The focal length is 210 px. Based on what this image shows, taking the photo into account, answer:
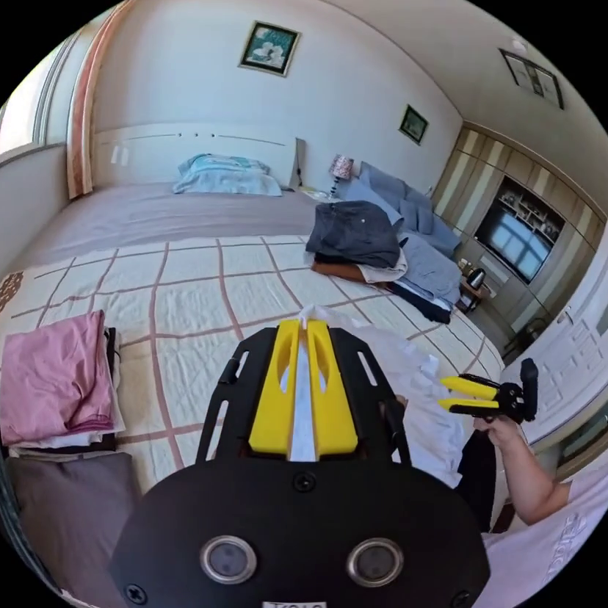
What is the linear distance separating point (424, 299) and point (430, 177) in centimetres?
352.0

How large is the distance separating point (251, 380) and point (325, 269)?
2.178ft

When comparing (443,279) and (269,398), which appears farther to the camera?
(443,279)

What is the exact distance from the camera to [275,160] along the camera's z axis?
1733mm

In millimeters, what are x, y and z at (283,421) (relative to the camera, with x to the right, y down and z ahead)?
(-7, 41, 65)

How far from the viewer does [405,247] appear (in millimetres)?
807

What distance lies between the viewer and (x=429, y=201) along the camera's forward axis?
297.2cm

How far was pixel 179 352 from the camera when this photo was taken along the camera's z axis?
35.1 cm

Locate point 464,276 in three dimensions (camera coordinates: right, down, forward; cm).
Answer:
(189.5, -36.7, 201.2)

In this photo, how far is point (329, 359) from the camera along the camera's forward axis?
0.093 meters

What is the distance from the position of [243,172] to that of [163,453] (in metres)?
1.732

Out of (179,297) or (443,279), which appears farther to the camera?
(443,279)

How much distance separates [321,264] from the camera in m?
0.720

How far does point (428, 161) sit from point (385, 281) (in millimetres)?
3434

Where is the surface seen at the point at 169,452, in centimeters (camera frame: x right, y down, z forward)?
(-20.5, 22.1, 21.7)

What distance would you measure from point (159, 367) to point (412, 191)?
3.580 metres

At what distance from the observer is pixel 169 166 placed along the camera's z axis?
128.8 cm

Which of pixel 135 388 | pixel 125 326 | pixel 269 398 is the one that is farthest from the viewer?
pixel 125 326

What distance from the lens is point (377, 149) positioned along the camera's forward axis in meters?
2.154

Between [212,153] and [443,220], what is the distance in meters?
3.790

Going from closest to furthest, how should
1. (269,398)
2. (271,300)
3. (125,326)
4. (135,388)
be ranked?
(269,398) < (135,388) < (125,326) < (271,300)

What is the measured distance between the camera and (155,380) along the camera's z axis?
29.4 centimetres

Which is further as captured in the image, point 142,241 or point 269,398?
point 142,241
